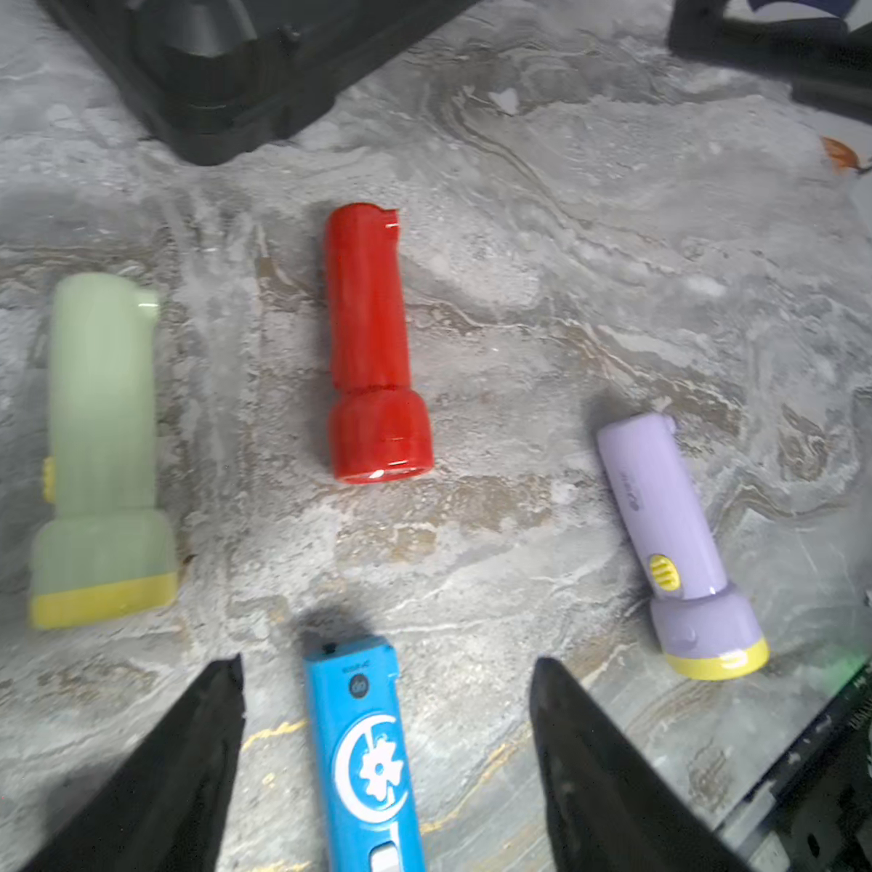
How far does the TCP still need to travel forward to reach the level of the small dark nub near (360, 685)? For the fingertips to be even with the small dark nub near (360, 685), the arm must advance 6.0 centimeters.
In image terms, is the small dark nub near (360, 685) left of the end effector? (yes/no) yes
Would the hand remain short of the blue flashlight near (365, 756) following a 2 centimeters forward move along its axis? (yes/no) yes
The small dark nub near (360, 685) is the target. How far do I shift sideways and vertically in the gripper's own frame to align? Aligning the claw with the small dark nub near (360, 685) in the gripper's own frame takes 1.0 centimeters left and 8.4 centimeters down.
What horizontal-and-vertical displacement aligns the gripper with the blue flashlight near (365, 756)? Along its own axes, the gripper should go toward the blue flashlight near (365, 756) by 0.8 centimeters left and 10.0 centimeters down.
